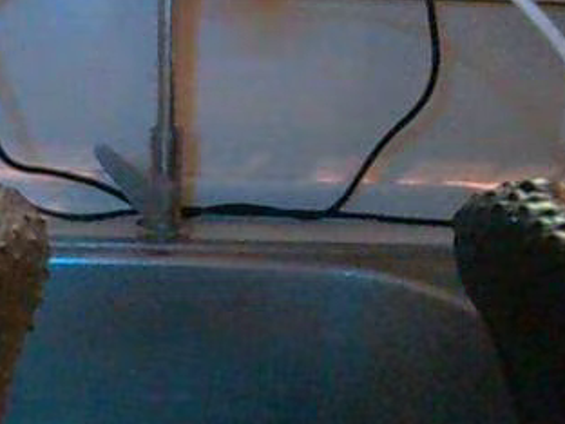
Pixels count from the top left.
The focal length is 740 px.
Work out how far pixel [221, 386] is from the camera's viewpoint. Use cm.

Looks like 56.0cm.

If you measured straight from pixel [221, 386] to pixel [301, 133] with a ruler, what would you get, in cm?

That's roughly 21.7cm.

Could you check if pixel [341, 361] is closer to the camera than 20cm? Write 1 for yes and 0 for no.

0

